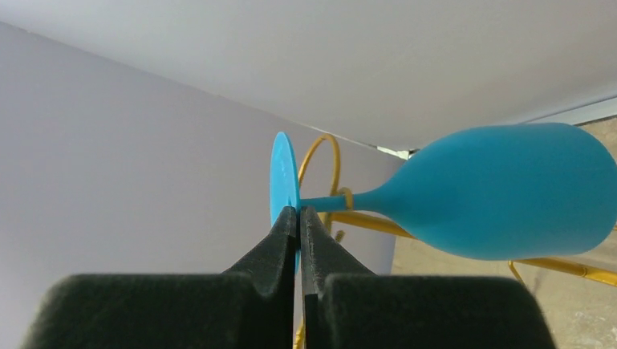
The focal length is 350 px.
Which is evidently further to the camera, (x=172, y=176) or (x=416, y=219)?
(x=172, y=176)

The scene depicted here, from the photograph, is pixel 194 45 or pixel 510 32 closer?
pixel 510 32

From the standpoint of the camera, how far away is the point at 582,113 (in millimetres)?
418

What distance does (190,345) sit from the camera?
0.097 feet

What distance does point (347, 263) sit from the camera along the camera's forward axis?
3.38 inches

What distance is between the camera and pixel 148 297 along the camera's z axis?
3.2 centimetres

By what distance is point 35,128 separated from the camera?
0.504 meters

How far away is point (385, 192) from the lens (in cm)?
17.9

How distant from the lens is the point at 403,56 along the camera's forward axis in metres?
0.394

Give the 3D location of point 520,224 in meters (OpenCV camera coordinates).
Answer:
(0.097, 0.023, 0.160)

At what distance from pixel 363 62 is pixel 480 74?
0.441ft

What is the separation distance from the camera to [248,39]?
0.417m

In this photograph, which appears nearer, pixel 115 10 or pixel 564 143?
pixel 564 143

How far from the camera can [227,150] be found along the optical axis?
0.610 metres

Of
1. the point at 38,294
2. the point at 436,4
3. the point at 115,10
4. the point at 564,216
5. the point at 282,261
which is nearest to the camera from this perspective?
the point at 282,261

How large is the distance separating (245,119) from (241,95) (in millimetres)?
53

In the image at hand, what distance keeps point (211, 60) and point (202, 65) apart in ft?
0.090

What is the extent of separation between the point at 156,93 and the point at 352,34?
0.358m

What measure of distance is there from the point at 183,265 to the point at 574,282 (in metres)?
0.527

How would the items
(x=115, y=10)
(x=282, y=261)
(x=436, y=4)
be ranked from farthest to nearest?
(x=115, y=10) → (x=436, y=4) → (x=282, y=261)

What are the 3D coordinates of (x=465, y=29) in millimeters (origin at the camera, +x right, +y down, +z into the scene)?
(149, -138, 333)

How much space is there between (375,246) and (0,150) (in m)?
0.639

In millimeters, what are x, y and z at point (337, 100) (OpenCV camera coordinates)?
(44, -114, 540)
